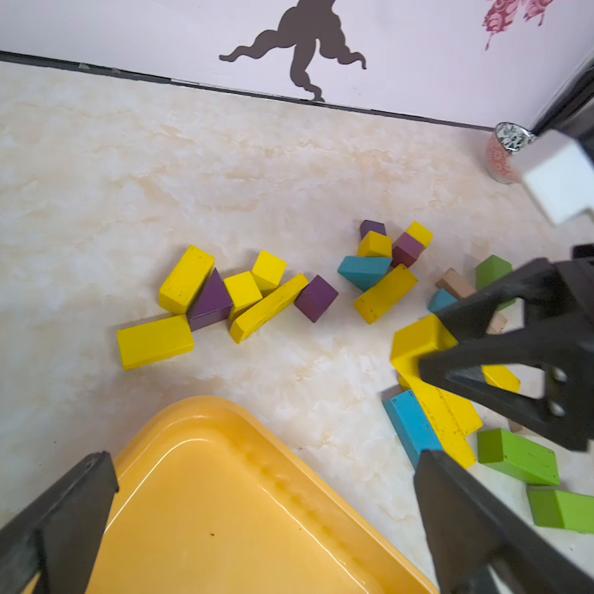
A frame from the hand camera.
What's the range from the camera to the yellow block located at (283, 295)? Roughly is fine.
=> roughly 0.33m
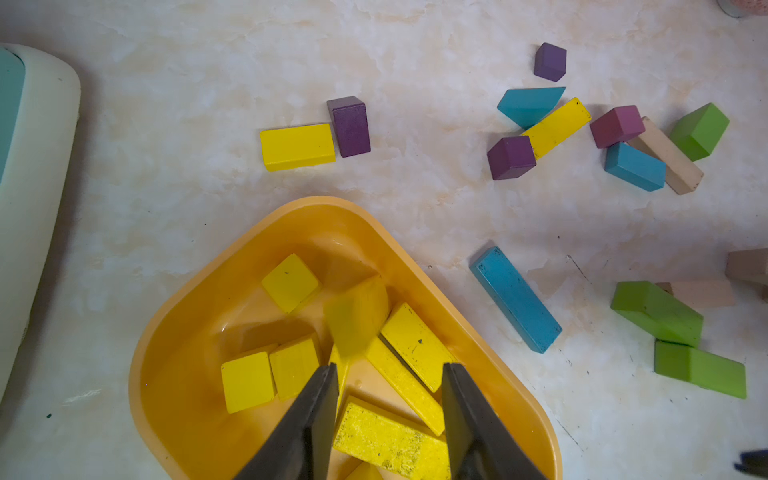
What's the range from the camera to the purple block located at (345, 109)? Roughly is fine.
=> roughly 0.23m
